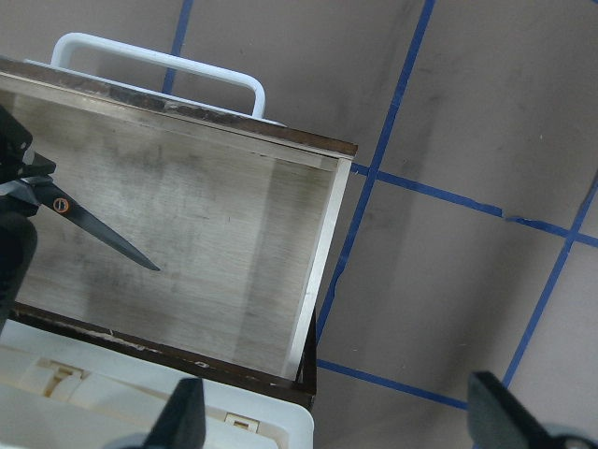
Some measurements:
the handle at <71, 41> L/R - Left
gripper-frame vertical shift to the handle at <71, 41> - Up by 17.9 centimeters
fingertip plane to the handle at <71, 41> - 18.3 centimeters
